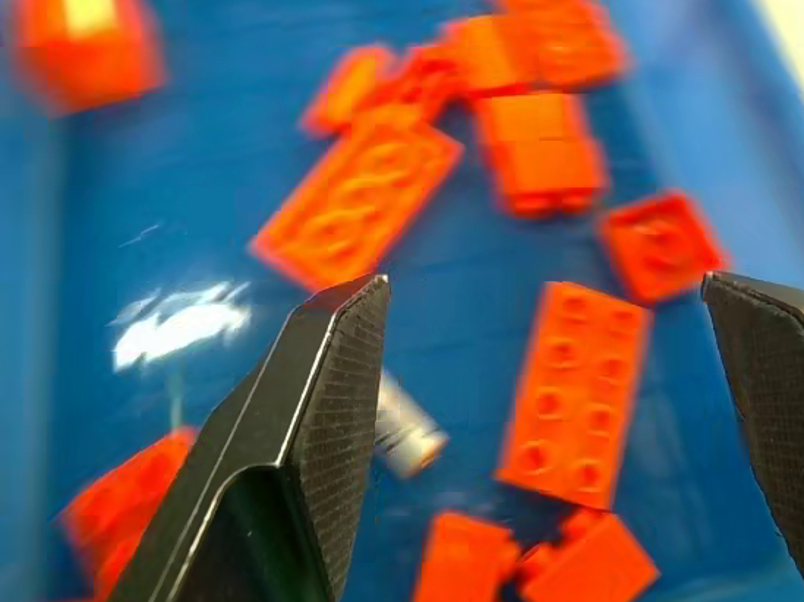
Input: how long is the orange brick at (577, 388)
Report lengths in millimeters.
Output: 56 millimeters.
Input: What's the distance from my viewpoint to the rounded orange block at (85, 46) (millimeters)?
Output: 172 millimeters.
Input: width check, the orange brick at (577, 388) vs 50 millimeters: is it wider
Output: Nope.
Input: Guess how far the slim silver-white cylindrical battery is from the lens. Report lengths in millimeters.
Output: 146 millimeters.
